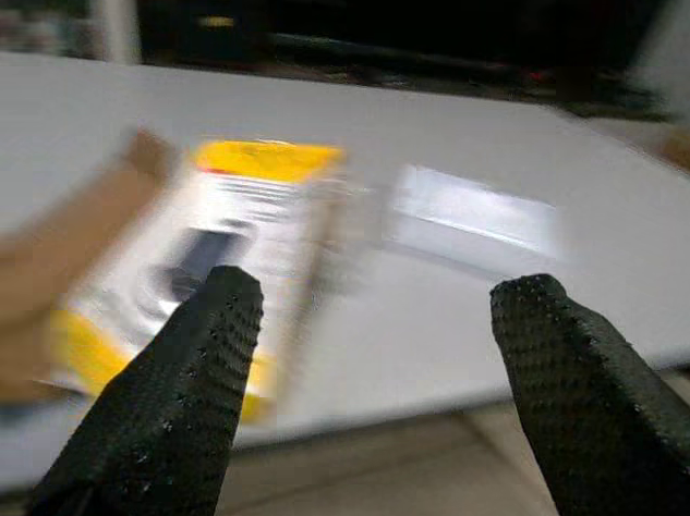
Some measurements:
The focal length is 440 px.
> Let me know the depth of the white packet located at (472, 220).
That's 362 millimeters.
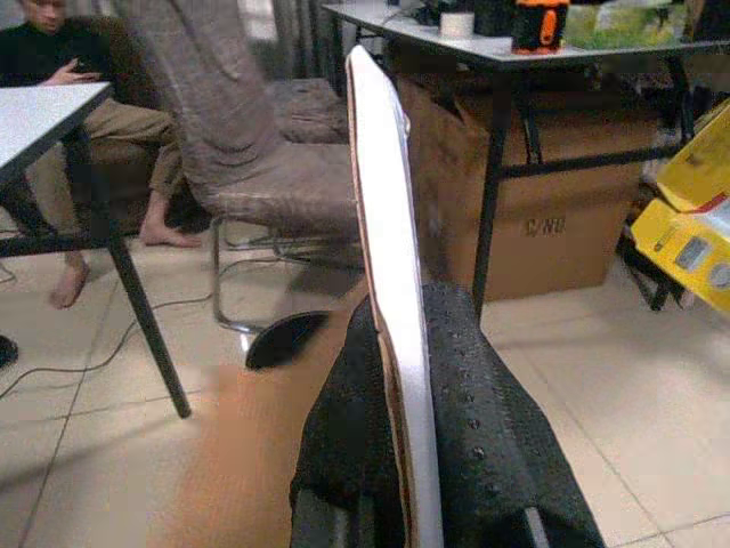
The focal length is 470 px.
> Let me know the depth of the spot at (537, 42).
That's 756 millimeters.
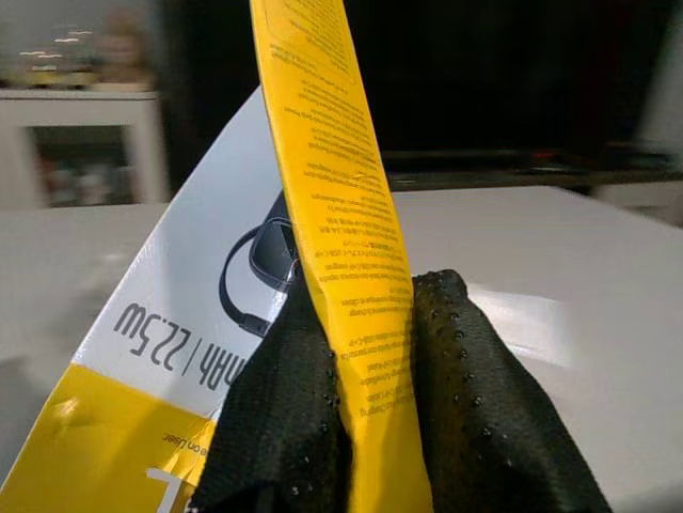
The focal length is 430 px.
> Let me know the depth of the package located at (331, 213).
That's 83 millimeters.
